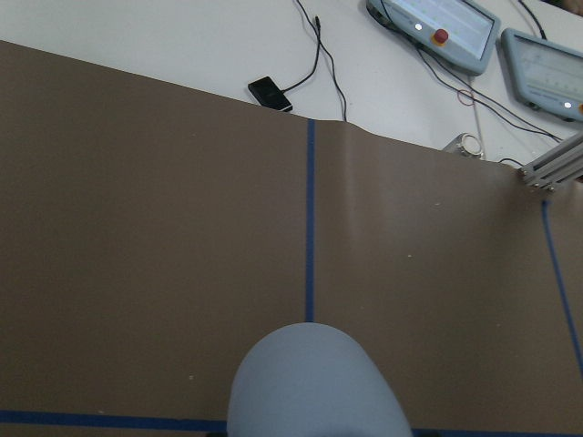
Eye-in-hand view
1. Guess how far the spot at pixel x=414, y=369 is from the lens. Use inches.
Approx. 20 in.
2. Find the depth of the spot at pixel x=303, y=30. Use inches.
Approx. 31 in.
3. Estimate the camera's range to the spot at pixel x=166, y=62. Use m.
Approx. 0.67 m.
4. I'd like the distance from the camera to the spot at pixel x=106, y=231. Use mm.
Approx. 457 mm.
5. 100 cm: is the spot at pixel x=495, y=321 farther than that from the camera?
No.
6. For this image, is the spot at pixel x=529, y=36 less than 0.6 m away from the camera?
No.
